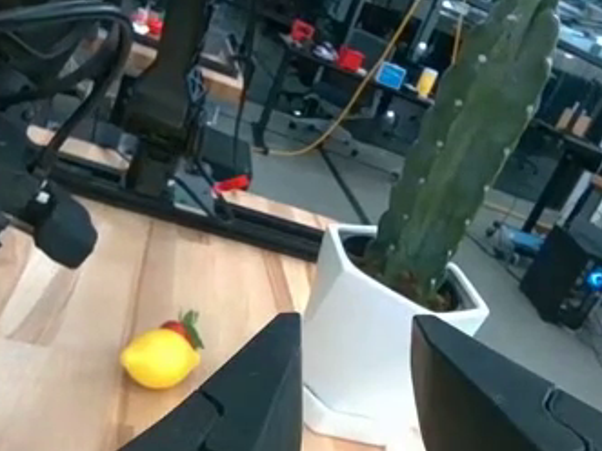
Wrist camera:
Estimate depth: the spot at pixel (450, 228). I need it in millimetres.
447 mm.
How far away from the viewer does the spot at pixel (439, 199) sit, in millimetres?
435 mm.
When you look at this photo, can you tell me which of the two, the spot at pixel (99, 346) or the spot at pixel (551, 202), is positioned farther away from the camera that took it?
The spot at pixel (551, 202).
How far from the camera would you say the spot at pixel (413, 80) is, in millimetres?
4492 mm.
